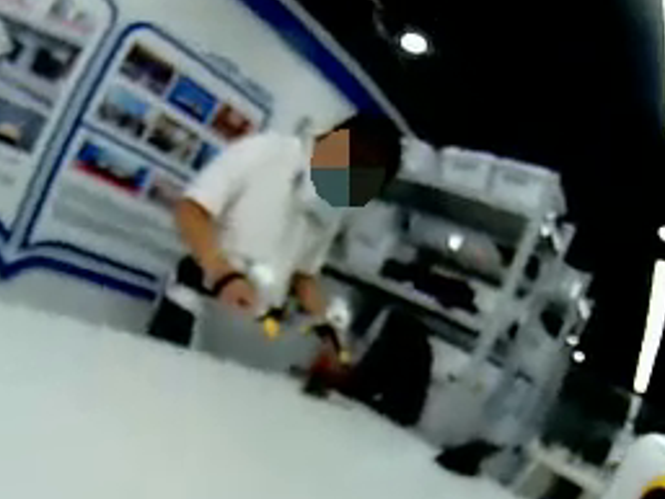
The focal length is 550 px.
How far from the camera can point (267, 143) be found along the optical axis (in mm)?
1659

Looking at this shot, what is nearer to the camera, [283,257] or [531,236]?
[283,257]

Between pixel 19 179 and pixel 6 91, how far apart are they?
1.213ft

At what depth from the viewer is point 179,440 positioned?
0.637 meters

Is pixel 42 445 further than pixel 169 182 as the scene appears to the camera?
No

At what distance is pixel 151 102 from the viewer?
2315 millimetres

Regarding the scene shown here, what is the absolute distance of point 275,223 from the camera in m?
1.635

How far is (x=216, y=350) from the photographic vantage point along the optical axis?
4.829ft

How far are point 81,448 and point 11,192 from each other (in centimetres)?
180.6

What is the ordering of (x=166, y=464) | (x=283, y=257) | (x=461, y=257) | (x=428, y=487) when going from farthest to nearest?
(x=461, y=257) → (x=283, y=257) → (x=428, y=487) → (x=166, y=464)

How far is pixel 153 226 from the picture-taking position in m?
2.497

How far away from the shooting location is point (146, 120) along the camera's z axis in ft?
7.599

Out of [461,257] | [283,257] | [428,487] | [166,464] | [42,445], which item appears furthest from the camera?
[461,257]

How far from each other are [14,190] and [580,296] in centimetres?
326.7

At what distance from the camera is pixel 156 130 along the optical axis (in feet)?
7.787

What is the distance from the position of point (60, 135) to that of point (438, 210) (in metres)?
1.847

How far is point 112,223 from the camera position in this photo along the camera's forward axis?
2.318 meters

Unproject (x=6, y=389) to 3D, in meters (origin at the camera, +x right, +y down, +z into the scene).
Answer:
(-0.363, 0.141, 0.521)

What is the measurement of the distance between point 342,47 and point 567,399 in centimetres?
422.0

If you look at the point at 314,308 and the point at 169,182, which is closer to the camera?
the point at 314,308

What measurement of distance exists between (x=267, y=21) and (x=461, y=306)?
66.70 inches

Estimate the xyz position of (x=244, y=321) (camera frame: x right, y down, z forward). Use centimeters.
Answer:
(-24.8, 20.4, 152.9)

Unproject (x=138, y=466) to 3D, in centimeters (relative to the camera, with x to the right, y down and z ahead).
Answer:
(-19.5, 21.5, 49.6)
